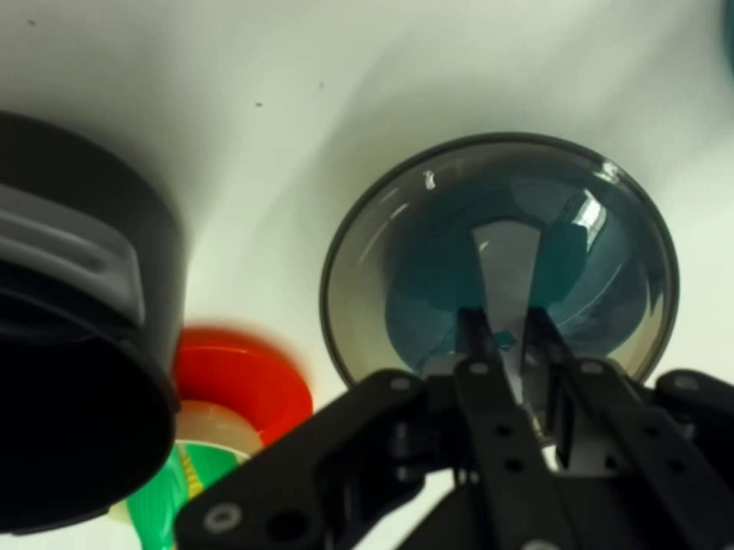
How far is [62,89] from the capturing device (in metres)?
0.18

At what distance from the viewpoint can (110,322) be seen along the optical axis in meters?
0.14

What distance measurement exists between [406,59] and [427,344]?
0.10 m

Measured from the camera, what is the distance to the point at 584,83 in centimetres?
19.3

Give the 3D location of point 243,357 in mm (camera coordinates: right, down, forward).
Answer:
(-54, 36, 248)

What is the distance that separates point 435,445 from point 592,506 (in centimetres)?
4.1

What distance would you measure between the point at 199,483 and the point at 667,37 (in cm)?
24.9

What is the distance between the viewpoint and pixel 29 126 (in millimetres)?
168

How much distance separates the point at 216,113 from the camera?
18.7cm

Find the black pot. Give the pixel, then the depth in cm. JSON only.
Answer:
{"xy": [151, 252], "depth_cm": 16.7}

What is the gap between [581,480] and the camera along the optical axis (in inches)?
3.67

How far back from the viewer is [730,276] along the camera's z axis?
0.863ft

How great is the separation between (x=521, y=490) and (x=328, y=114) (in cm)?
14.4

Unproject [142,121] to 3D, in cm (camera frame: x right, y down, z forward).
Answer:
(-7.3, -5.0, 18.6)

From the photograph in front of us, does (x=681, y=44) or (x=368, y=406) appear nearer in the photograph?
(x=368, y=406)

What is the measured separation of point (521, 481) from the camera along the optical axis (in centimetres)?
8.4

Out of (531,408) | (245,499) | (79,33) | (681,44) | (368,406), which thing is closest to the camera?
(245,499)

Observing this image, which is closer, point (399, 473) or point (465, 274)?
point (399, 473)
